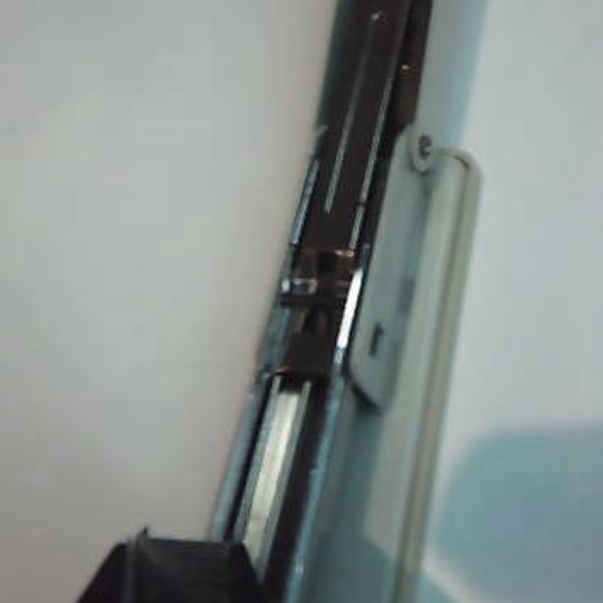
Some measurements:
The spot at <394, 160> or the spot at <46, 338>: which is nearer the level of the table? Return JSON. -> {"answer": "spot at <46, 338>"}
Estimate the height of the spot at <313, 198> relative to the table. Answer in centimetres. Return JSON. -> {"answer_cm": 2.9}
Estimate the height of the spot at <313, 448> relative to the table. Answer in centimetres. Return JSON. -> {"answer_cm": 2.5}
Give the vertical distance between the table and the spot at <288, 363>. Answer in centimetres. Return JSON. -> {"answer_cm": 3.0}
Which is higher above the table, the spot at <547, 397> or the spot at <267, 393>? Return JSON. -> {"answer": "spot at <267, 393>"}
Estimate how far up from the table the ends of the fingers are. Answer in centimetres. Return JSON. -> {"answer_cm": 5.6}
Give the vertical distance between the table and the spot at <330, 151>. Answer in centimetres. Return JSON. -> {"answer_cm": 2.9}
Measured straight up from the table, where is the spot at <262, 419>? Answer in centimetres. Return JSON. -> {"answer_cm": 2.6}
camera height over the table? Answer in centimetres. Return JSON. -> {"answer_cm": 14.7}
